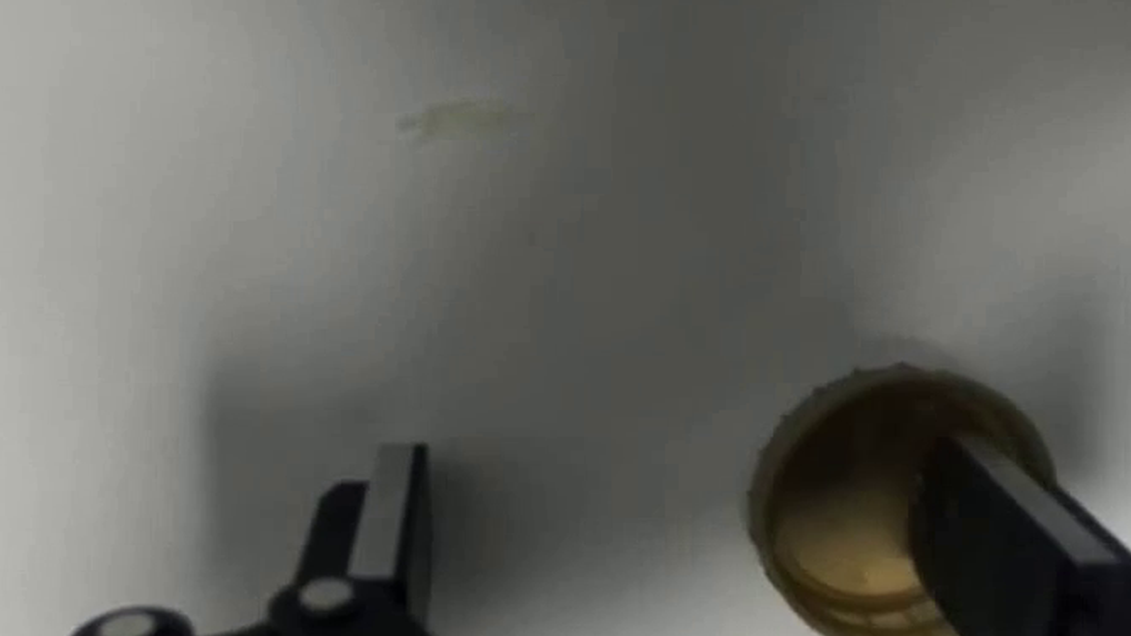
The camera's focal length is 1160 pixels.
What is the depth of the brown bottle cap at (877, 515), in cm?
16.2
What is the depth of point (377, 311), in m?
0.16
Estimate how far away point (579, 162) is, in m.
0.15
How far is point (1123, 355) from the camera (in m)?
0.16
